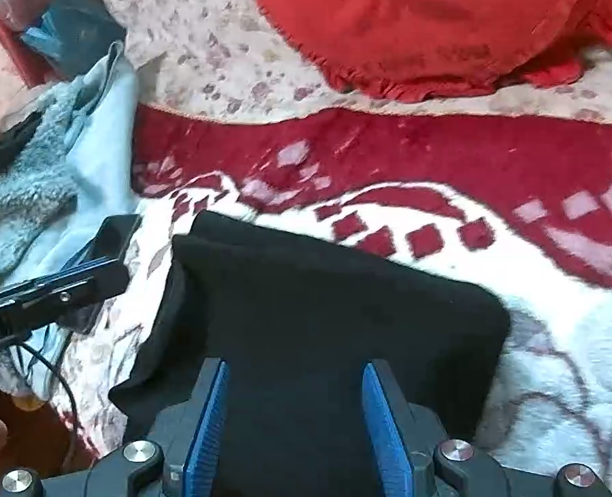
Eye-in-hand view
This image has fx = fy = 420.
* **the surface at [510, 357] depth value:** 7.0 inches
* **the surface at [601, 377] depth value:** 5.8 inches
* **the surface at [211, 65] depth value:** 25.5 inches
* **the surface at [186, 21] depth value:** 25.4 inches
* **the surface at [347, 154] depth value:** 13.3 inches
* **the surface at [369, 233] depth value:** 10.6 inches
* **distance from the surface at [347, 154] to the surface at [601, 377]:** 10.0 inches
